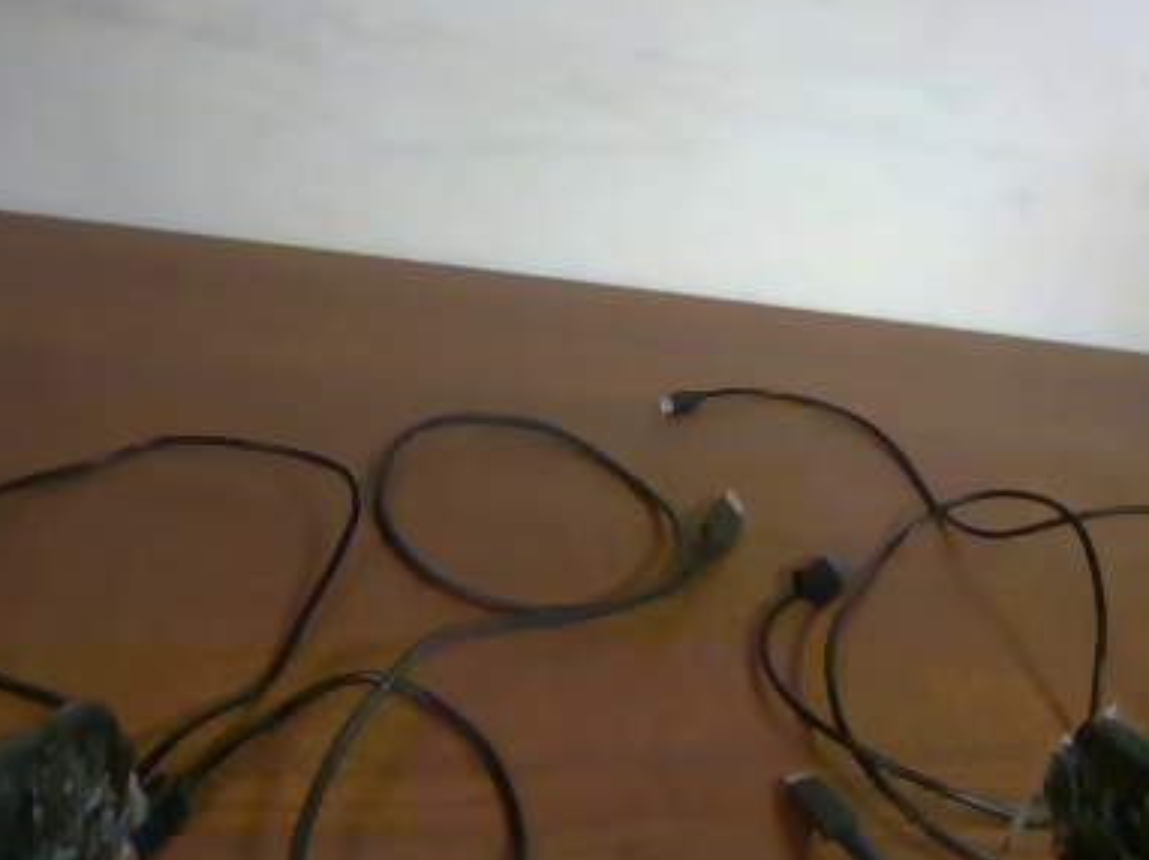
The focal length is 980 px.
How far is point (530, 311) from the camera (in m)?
0.585
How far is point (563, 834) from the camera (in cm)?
28.3
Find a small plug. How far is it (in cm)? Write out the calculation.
Pixel: (822, 807)
Edges: (788, 775), (852, 838)
Size in the image = sqrt((852 - 788)**2 + (838 - 775)**2) = 90 px
Real size ~ 2.7 cm
Distance = focal length * real size / size in the image = 980 * 2.7 / 90 = 29.4 cm
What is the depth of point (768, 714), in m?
0.340
